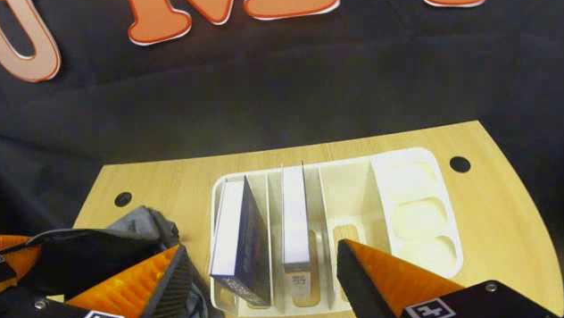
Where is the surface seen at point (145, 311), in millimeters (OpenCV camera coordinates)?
(-47, 65, 83)

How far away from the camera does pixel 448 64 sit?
0.507 meters

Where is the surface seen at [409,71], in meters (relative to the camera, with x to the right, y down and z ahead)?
(0.266, -0.193, 0.527)

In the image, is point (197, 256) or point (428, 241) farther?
point (197, 256)

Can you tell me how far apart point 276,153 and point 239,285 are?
478 millimetres

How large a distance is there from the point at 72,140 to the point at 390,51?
0.766m

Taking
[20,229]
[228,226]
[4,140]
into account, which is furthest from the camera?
[20,229]

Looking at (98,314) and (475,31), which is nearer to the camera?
(98,314)

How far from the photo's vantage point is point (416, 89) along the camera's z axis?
0.573 m

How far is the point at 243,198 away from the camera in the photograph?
34.8 cm

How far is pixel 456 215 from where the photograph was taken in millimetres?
506

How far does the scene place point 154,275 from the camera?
111 millimetres

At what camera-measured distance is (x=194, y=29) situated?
1.367 ft

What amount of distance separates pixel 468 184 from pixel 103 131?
2.833 feet

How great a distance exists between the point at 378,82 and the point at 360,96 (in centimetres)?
5.3

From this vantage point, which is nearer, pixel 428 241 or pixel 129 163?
pixel 428 241

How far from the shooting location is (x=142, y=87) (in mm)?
518

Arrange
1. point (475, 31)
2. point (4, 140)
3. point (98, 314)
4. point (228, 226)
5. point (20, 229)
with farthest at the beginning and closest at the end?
point (20, 229)
point (4, 140)
point (475, 31)
point (228, 226)
point (98, 314)

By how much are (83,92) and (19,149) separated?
32.7 centimetres

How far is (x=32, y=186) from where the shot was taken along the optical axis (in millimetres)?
670

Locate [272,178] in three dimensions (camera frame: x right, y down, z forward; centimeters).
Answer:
(-1.4, 3.5, 45.3)

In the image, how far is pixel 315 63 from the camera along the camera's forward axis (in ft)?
1.651

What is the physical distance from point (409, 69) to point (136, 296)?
1.950 ft
